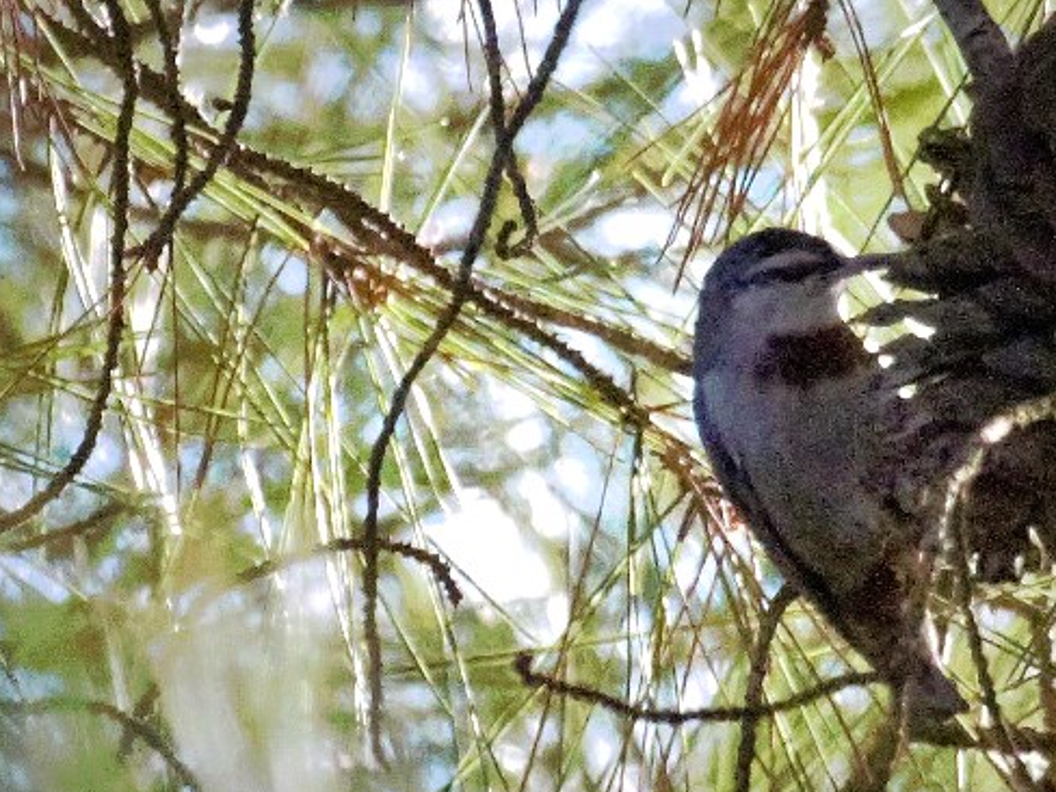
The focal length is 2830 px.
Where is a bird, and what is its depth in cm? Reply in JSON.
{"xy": [816, 449], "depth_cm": 74.1}
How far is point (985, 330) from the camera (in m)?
0.55
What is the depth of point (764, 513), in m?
0.71
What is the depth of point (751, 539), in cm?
73.1
